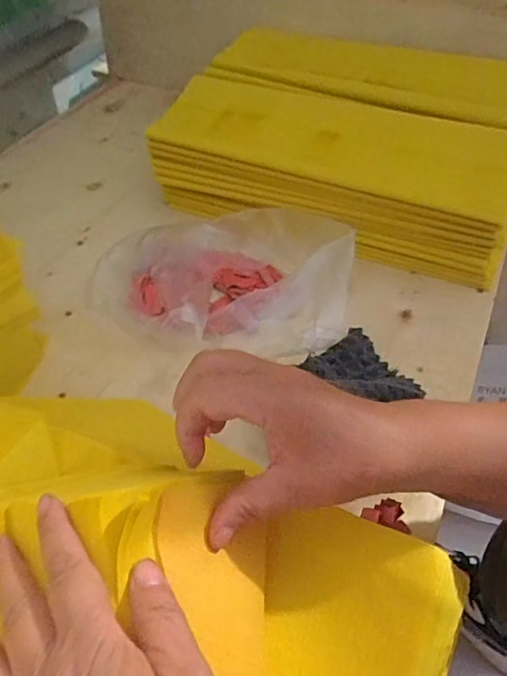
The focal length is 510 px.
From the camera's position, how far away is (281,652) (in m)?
0.264

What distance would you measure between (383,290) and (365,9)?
40.1cm

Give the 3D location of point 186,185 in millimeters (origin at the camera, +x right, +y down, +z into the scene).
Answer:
(-73, -161, 576)

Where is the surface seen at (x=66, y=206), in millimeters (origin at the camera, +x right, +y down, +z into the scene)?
(-219, -151, 618)

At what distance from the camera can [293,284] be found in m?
0.461

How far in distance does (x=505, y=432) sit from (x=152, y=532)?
0.618 feet

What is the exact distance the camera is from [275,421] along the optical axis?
24.1 cm

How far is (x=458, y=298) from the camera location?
21.07 inches

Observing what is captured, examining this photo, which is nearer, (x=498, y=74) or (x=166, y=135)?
(x=166, y=135)

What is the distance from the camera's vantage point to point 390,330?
0.487 metres

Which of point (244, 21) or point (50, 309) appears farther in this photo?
point (244, 21)

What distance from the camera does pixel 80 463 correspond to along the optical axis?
0.283 metres

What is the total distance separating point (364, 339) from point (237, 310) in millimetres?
115

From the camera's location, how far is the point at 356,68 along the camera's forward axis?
0.619 metres

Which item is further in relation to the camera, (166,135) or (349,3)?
(349,3)

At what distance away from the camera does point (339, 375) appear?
0.441 meters

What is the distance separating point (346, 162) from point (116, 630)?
1.538ft

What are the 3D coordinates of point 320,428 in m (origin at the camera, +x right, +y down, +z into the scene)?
(0.032, 0.043, 0.240)

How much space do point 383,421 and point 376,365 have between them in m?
0.198

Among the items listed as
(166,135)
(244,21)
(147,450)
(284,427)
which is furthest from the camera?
(244,21)

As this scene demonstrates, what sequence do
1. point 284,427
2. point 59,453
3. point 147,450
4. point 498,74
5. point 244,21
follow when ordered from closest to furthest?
point 284,427 < point 59,453 < point 147,450 < point 498,74 < point 244,21

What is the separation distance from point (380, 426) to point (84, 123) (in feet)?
2.267

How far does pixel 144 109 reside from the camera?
79.5 cm
